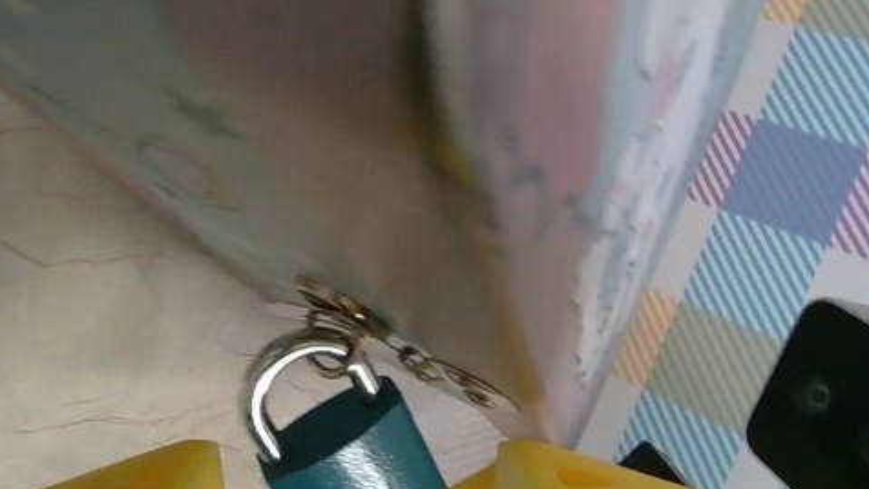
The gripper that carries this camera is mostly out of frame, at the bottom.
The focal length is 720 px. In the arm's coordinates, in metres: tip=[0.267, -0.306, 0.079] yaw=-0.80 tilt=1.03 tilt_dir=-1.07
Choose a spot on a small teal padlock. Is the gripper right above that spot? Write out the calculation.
Small teal padlock: pixel (345, 471)
Where the gripper would land: (41, 299)
Offset right in the picture ≈ 0.007 m
Offset up in the picture ≈ -0.013 m
Picture right, in the arm's axes = (cos(yaw), sin(yaw)) = (cos(-0.80), sin(-0.80)) = (0.697, -0.717)
Picture up, in the arm's axes = (-sin(yaw), cos(yaw)) = (0.717, 0.697)
Move = offset right × picture right + offset up × picture up = 0.007 × (0.697, -0.717) + (-0.013) × (0.717, 0.697) = (-0.004, -0.014) m
Target = tip + move = (0.267, -0.306) + (-0.004, -0.014) = (0.263, -0.320) m
Distance to move = √((-0.004)² + (-0.014)²) = 0.015 m
Lined up (within 0.02 m)? 0.015 < 0.02, so yes
